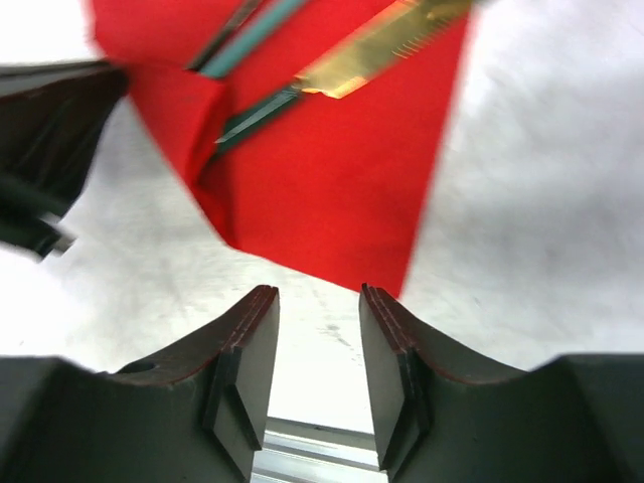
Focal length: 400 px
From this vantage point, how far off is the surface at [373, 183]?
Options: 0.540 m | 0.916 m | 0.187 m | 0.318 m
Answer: 0.187 m
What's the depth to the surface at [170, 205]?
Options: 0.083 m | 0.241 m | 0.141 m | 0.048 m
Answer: 0.241 m
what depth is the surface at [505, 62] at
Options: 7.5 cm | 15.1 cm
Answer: 15.1 cm
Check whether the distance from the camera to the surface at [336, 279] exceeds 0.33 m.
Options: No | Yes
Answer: No
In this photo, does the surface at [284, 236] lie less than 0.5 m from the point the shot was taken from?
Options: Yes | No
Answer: Yes
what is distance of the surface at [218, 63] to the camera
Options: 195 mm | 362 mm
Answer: 195 mm
